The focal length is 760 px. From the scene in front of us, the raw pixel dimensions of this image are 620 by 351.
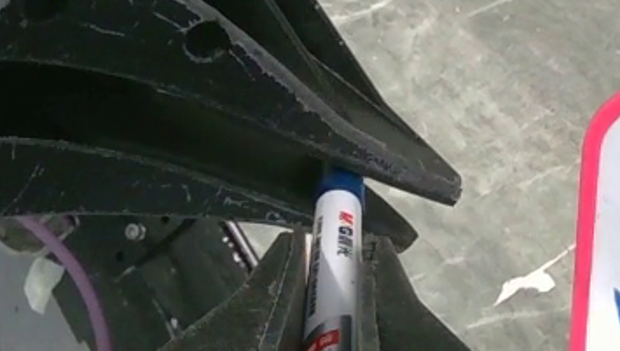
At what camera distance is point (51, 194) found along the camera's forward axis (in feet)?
0.48

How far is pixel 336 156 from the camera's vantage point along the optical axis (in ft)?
0.54

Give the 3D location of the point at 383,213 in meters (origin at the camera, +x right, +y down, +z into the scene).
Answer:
(0.018, 0.009, 0.187)

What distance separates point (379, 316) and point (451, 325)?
0.33 metres

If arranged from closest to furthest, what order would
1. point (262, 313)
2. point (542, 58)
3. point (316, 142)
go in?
1. point (262, 313)
2. point (316, 142)
3. point (542, 58)

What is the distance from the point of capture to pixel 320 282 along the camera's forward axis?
110 mm

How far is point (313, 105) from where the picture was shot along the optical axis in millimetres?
160

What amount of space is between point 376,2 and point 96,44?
1.162 ft

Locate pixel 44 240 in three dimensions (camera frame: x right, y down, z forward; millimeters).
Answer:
(-174, 42, 515)

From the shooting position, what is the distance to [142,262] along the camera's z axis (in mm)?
496

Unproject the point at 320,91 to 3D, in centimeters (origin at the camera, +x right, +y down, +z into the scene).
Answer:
(0.3, -1.8, 16.6)

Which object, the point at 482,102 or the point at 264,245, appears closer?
the point at 482,102

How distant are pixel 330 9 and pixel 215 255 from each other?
0.17 m

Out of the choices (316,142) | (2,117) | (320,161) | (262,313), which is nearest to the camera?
(262,313)

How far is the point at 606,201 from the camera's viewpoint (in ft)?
0.81

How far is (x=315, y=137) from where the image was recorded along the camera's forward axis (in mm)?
161

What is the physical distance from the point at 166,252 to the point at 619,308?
304 mm

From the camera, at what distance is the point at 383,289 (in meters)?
0.11

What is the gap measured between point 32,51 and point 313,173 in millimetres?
78

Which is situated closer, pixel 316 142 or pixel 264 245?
pixel 316 142

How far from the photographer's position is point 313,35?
186mm

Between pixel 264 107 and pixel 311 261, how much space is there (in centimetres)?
4.4

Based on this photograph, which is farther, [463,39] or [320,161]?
[463,39]
